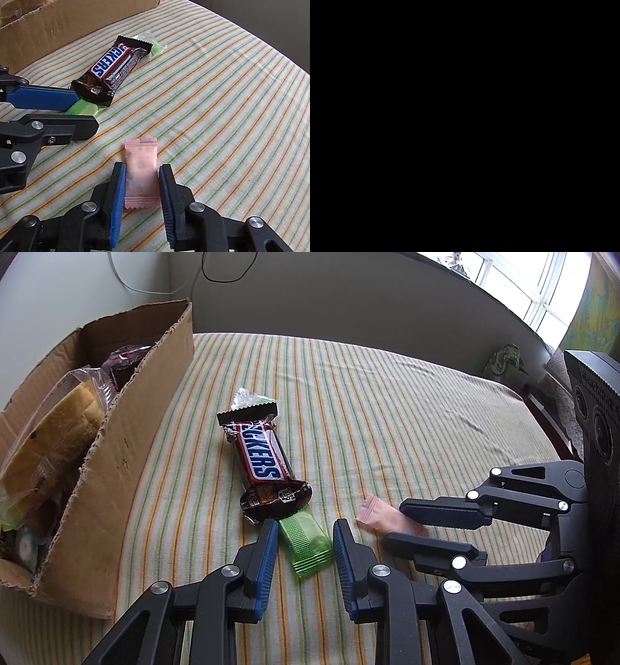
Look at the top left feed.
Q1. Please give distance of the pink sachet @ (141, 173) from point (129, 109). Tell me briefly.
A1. They're about 5.5 centimetres apart.

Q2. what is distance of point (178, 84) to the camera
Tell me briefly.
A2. The depth is 17.1 centimetres.

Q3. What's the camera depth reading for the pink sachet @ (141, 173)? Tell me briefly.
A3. Estimated at 12.2 centimetres.

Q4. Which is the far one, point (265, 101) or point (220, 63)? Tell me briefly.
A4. Farther: point (220, 63)

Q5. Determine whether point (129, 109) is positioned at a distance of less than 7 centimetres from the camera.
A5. no

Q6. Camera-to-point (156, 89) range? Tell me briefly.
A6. I'd estimate 16.6 centimetres.

